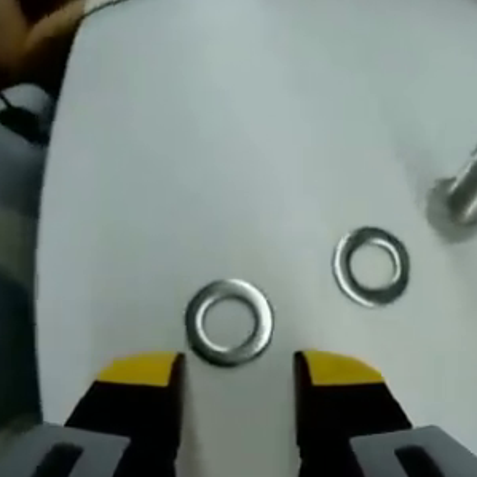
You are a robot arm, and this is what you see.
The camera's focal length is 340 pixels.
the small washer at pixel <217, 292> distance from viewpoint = 14.1 cm
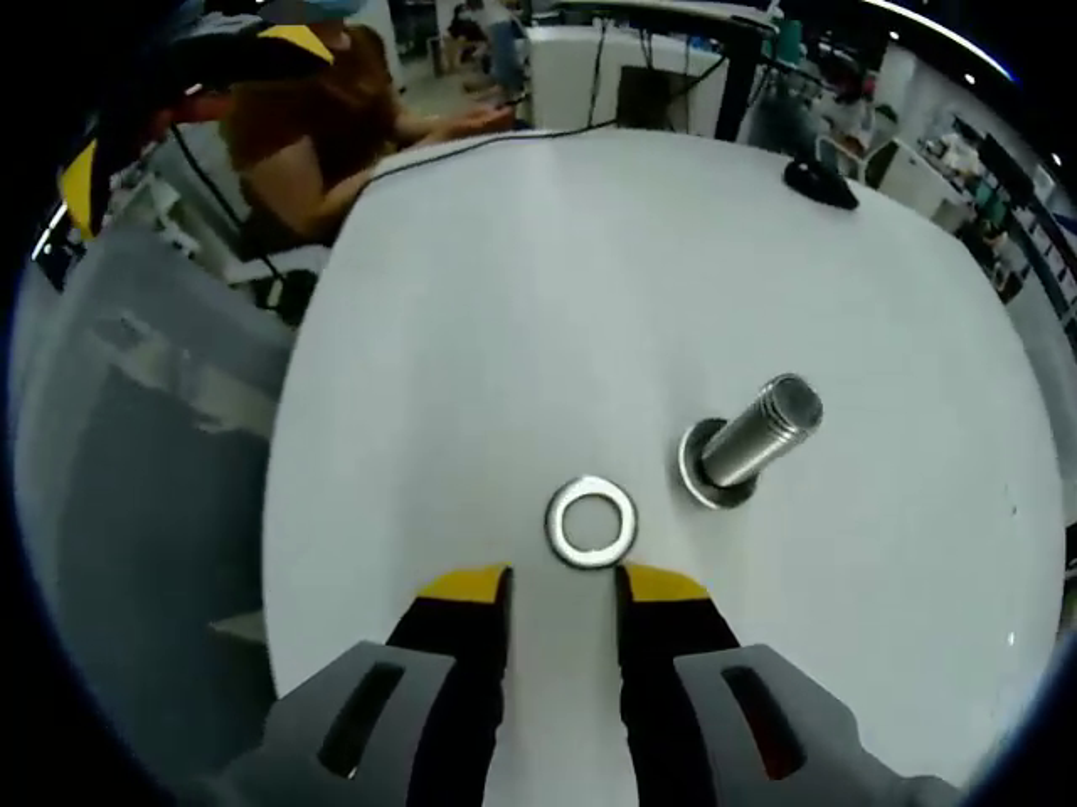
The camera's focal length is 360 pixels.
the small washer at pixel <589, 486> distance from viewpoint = 13.7 cm
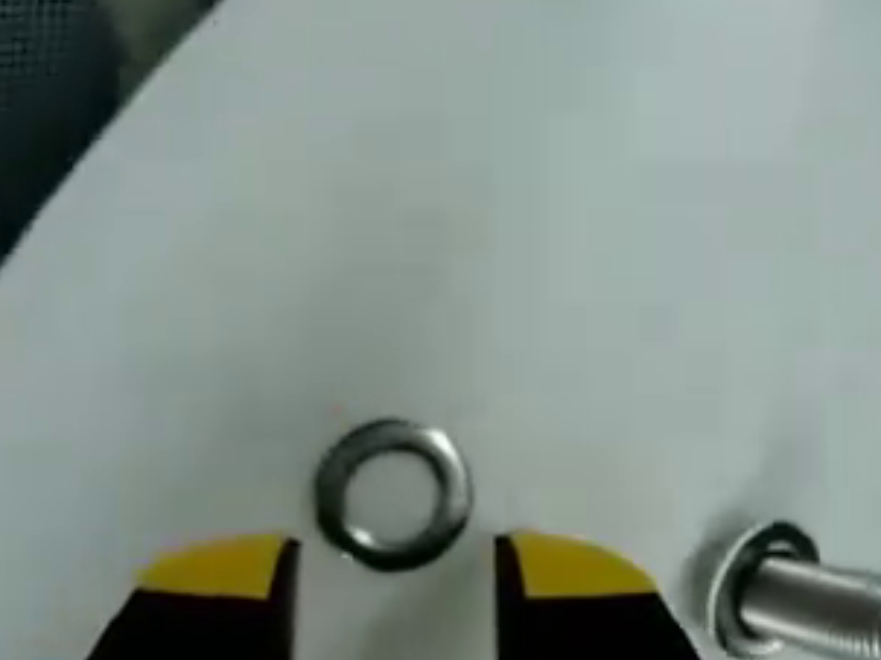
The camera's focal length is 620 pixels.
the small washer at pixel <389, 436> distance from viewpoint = 13.9 cm
